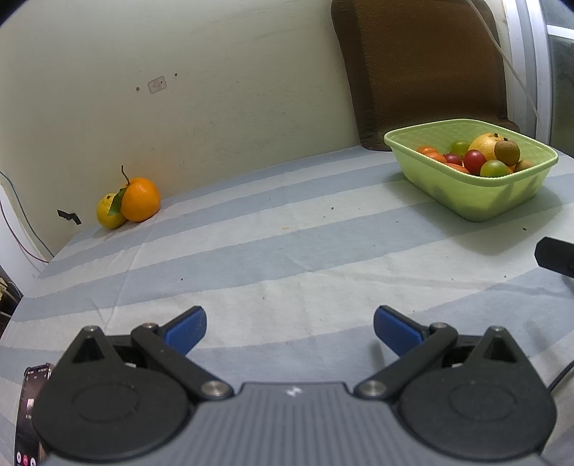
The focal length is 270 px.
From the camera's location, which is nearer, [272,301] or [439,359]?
[439,359]

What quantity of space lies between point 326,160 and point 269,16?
272mm

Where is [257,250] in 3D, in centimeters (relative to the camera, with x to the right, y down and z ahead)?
(-3.5, 0.4, 25.9)

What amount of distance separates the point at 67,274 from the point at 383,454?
1.695 ft

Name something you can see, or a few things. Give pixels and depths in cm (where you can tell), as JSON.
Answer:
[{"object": "kiwi", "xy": [507, 151], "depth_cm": 18.4}, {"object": "blue-and-white striped cloth", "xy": [287, 251], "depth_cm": 24.6}, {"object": "light green plastic basket", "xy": [448, 186], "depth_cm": 20.6}, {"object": "phone", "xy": [32, 412]}, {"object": "yellow fruit", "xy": [108, 213], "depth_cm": 38.6}]

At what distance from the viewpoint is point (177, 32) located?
1.007ft

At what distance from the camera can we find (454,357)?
0.256 feet

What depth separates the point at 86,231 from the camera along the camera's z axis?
48.5cm

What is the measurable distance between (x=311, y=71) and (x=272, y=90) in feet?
0.24

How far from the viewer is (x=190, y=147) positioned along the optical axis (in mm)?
438

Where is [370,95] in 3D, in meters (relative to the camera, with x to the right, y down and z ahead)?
(0.133, -0.260, 0.395)

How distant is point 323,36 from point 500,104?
416 mm

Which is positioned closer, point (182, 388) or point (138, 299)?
point (182, 388)

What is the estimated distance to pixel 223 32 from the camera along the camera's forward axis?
321mm

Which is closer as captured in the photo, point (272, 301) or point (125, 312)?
point (272, 301)

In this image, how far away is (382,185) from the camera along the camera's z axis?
0.983 ft

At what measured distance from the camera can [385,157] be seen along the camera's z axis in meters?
0.38

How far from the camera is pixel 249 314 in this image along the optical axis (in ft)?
0.65
